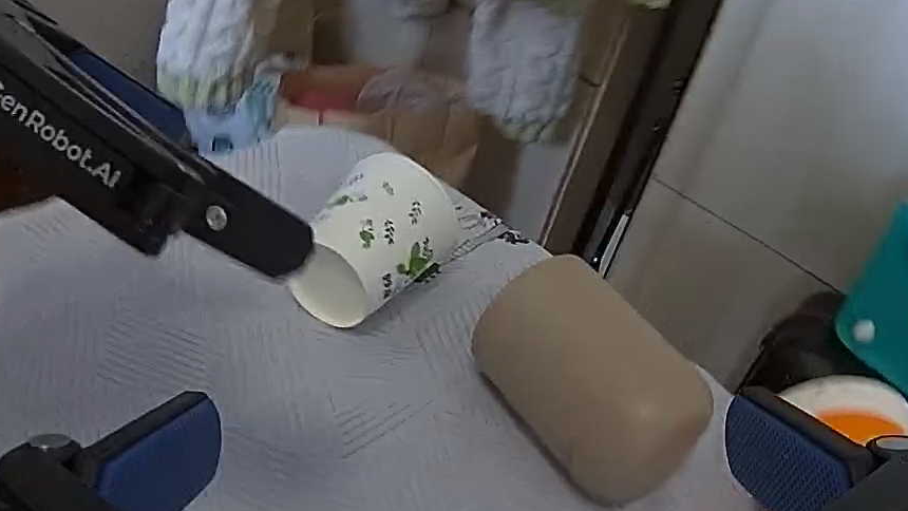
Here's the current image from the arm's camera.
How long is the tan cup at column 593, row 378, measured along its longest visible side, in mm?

119

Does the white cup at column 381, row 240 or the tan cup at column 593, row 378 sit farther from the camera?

white cup

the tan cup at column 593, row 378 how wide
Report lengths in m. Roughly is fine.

0.08

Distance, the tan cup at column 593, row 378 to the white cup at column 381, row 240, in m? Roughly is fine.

0.13

